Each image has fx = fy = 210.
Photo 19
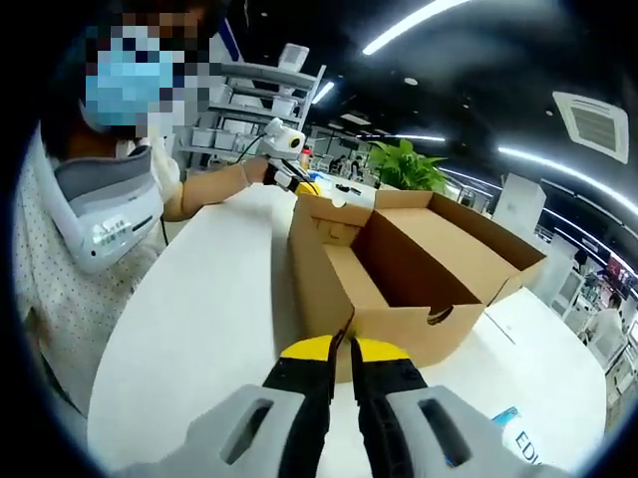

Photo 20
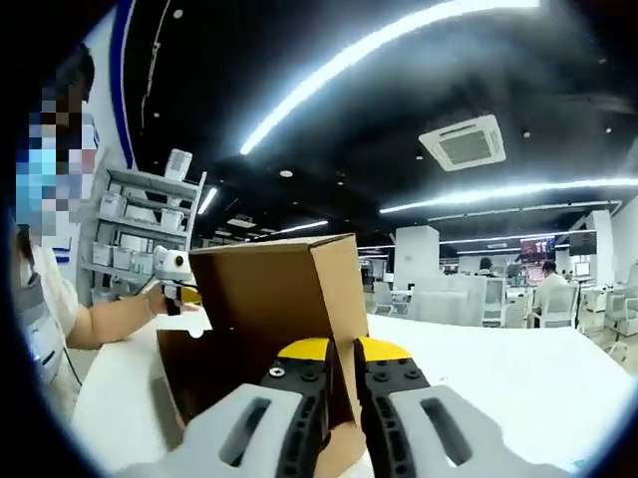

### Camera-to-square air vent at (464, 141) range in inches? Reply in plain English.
The square air vent at (464, 141) sits 73.3 inches from the camera.

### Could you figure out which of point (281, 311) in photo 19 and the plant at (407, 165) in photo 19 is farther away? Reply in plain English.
Between point (281, 311) in photo 19 and the plant at (407, 165) in photo 19, the more distant from the lens is the plant at (407, 165) in photo 19.

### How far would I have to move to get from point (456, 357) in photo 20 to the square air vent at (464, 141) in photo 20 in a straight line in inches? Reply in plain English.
The actual distance between point (456, 357) in photo 20 and the square air vent at (464, 141) in photo 20 is close to 91.6 inches.

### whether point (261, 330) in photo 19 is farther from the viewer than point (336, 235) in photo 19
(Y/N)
N

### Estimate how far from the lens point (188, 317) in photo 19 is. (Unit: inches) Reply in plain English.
The camera depth at point (188, 317) in photo 19 is 6.1 inches.

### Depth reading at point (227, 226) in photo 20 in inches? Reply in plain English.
Along the camera's viewing axis, point (227, 226) in photo 20 is 216.7 inches out.

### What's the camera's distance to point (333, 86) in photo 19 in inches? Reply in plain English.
The camera is separated from point (333, 86) in photo 19 by 142.7 inches.

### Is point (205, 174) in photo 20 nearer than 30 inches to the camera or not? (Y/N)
N

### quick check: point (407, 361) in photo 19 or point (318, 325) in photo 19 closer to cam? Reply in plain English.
Of point (407, 361) in photo 19 and point (318, 325) in photo 19, the shallower in depth is point (407, 361) in photo 19.

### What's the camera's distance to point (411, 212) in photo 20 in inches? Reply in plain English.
Point (411, 212) in photo 20 is at a depth of 182.1 inches.

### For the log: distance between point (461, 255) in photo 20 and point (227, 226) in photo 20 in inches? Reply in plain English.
Taking depth into account, point (461, 255) in photo 20 and point (227, 226) in photo 20 are 262.5 inches apart.

